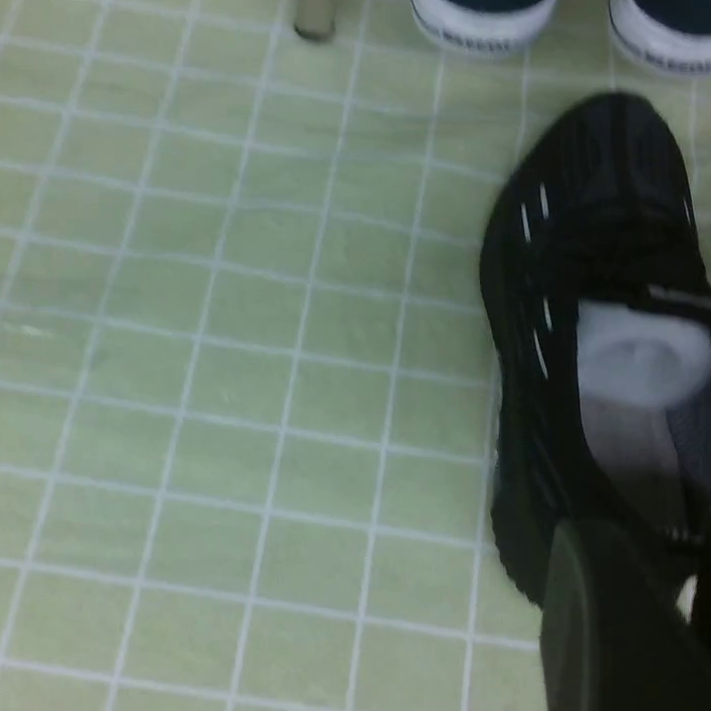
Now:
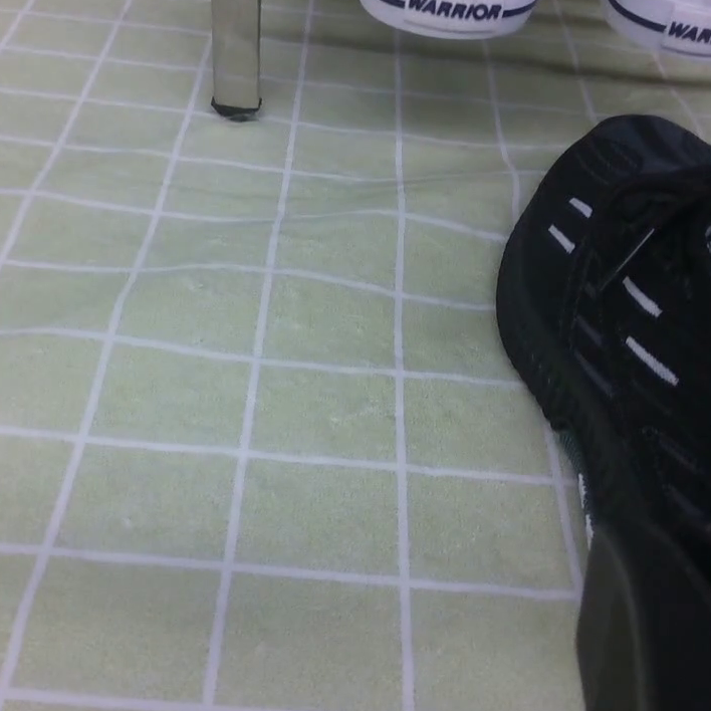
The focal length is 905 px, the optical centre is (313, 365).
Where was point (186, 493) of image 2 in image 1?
[261, 382]
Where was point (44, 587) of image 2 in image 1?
[181, 437]
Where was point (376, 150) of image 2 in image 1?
[421, 77]
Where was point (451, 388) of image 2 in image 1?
[437, 312]
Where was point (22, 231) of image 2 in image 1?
[153, 160]
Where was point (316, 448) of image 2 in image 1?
[343, 354]
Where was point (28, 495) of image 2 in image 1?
[169, 377]
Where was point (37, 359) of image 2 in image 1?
[169, 275]
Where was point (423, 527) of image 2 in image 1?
[401, 414]
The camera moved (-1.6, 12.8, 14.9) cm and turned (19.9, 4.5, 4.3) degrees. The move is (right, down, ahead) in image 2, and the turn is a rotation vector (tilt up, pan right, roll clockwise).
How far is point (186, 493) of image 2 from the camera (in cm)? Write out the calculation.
Match in image 1: (261, 382)
Lens distortion: small
Corrected for the turn = (261, 382) rotated by (-19.9, -4.5, -4.3) degrees = (196, 720)
Parallax in y = 720 - 493 = 227 px
Pixels from centre = 720 - 365 = 355 px
Depth = (focal length × move down - pixels from centre × move ahead) / parallax = (905 × 12.8 - 355 × 14.9) / 227 = (11584 - 5289.5) / 227 = 6294.5 / 227 = 27.7 cm
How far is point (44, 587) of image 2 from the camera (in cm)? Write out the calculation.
Match in image 1: (181, 437)
Lens distortion: small
Corrected for the turn = (181, 437) rotated by (-19.9, -4.5, -4.3) degrees = (109, 795)
Parallax in y = 795 - 587 = 208 px
Pixels from centre = 795 - 365 = 430 px
Depth = (focal length × move down - pixels from centre × move ahead) / parallax = (905 × 12.8 - 430 × 14.9) / 208 = (11584 - 6407) / 208 = 5177 / 208 = 24.9 cm
